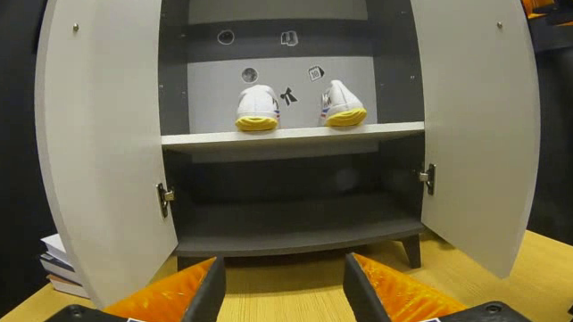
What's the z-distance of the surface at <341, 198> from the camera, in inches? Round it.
26 inches.
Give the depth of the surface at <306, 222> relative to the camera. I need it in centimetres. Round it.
Roughly 53 centimetres from the viewpoint.
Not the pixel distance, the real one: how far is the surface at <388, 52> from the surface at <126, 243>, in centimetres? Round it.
That's roughly 64 centimetres.
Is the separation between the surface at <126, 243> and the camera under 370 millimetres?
yes
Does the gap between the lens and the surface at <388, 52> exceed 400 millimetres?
yes
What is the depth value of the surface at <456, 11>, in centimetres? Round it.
Estimated at 30 centimetres.
